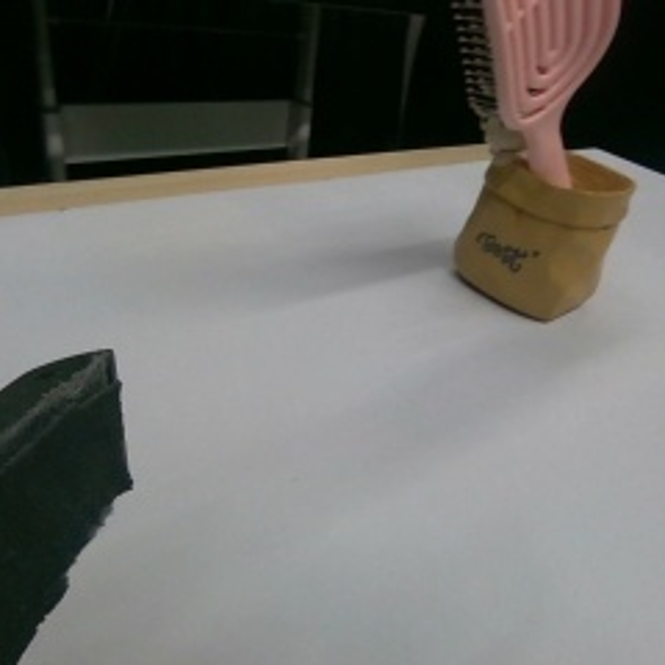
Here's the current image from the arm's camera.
(1) Does the small tan paper pouch exceed the width that fits between gripper fingers opened to 10 cm? Yes or no?
Solution: no
(2) vertically in the picture, does the small tan paper pouch go down or up to reach the pink hairbrush?
Solution: up
(3) In which horizontal direction must the small tan paper pouch be translated to be centred in the frame?
Solution: left
